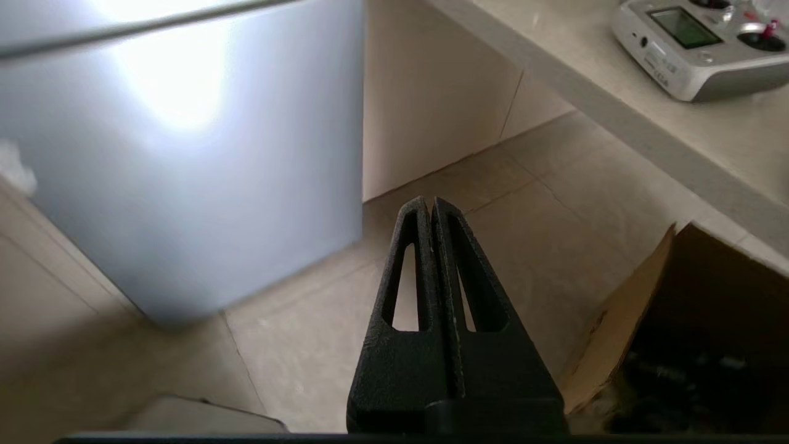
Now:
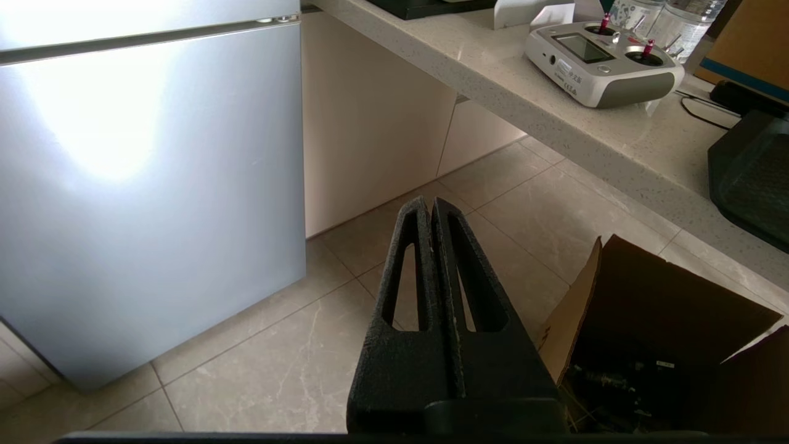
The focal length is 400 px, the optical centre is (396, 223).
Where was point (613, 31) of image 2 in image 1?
[725, 3]
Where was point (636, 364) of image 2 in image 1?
[698, 357]
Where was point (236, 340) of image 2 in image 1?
[294, 296]
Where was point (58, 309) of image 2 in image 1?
[142, 264]
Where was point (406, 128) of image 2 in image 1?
[470, 93]
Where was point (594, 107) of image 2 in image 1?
[688, 101]
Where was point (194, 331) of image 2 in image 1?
[257, 286]
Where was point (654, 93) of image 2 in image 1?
[768, 84]
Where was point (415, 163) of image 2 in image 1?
[477, 128]
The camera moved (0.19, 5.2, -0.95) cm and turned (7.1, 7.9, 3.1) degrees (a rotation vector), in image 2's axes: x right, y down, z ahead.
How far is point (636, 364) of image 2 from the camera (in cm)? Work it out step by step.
Same point in image 1: (698, 357)
Lens distortion: small
Without the rotation = (698, 357) rotated by (-7.1, -7.9, -3.1) degrees = (638, 385)
Disparity in y = 385 - 364 = 21 px
Pixels from centre = 385 - 223 = 162 px
Depth = (focal length * move down - pixels from centre * move ahead) / disparity = (400 * 5.2 - 162 * (-0.95)) / 21 = (2080 - (-153.9)) / 21 = 2233.9 / 21 = 106.4 cm
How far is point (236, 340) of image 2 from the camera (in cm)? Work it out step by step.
Same point in image 1: (294, 296)
Lens distortion: small
Without the rotation = (294, 296) rotated by (-7.1, -7.9, -3.1) degrees = (234, 361)
Disparity in y = 361 - 340 = 21 px
Pixels from centre = 361 - 223 = 138 px
Depth = (focal length * move down - pixels from centre * move ahead) / disparity = (400 * 5.2 - 138 * (-0.95)) / 21 = (2080 - (-131.1)) / 21 = 2211.1 / 21 = 105.3 cm
